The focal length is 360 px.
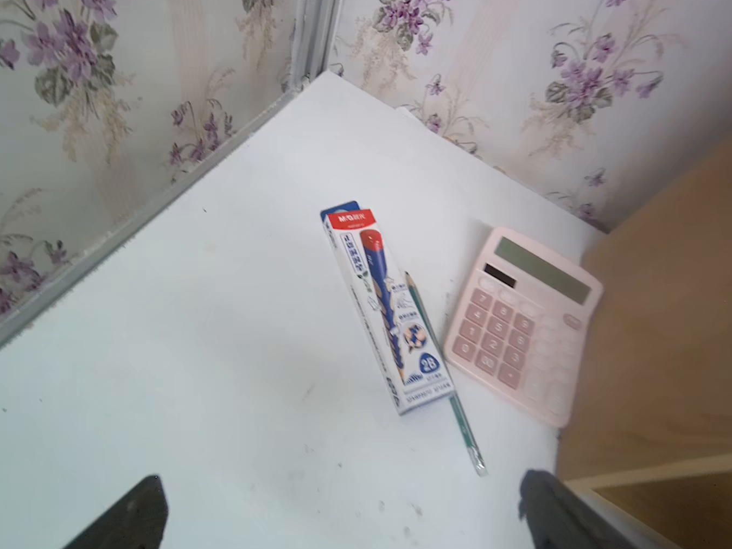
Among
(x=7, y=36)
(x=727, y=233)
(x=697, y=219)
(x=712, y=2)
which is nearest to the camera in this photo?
(x=7, y=36)

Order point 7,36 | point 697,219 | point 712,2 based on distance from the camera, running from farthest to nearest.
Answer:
point 712,2 → point 697,219 → point 7,36

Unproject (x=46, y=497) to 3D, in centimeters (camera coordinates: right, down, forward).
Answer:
(-18.6, 12.2, 20.0)

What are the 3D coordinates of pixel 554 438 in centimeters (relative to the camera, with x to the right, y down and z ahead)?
(15.8, 13.0, 31.4)

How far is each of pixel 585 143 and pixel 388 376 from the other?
385mm

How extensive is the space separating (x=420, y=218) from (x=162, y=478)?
0.319 metres

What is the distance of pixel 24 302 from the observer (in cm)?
29.6

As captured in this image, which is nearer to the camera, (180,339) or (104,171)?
(180,339)

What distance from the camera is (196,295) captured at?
0.288 meters

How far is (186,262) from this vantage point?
30.1 cm

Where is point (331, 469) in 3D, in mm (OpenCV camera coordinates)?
(-25, 128, 251)

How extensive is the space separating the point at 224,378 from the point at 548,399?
0.869 feet

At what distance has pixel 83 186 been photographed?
11.96 inches

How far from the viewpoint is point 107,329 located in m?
0.255

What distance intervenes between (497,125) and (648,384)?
35.1 cm

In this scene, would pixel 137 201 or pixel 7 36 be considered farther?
pixel 137 201

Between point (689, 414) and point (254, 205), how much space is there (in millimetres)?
354

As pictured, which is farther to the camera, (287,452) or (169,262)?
(169,262)

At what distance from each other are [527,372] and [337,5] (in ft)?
1.537

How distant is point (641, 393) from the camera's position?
0.859 feet

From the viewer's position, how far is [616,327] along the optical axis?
0.322 m

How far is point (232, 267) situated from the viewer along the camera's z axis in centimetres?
31.1

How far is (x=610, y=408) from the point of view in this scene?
280mm
